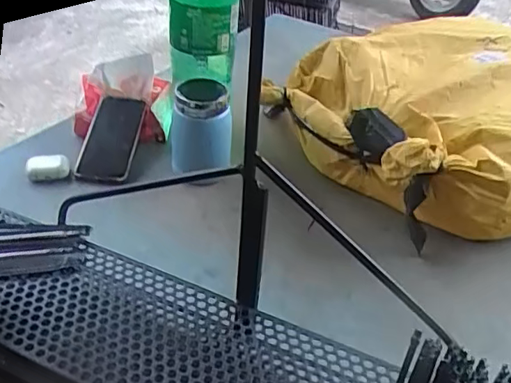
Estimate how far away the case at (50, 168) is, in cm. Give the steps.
Opposite edges: (25, 169), (70, 166)
Physical size parallel to the image plane ≈ 6.4 cm
Size in the image = √((70 − 25)² + (169 − 166)²) = 45 px
Focal length ≈ 550 px
Depth = focal length × physical size ÷ size in the image = 550 × 6.4 ÷ 45 = 78.2 cm
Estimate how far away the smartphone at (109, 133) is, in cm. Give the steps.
Opposite edges: (123, 98), (98, 181)
Physical size parallel to the image plane ≈ 13.1 cm
Size in the image = √((123 − 98)² + (181 − 98)²) = 87 px
Depth = focal length × physical size ÷ size in the image = 550 × 13.1 ÷ 87 = 82.8 cm
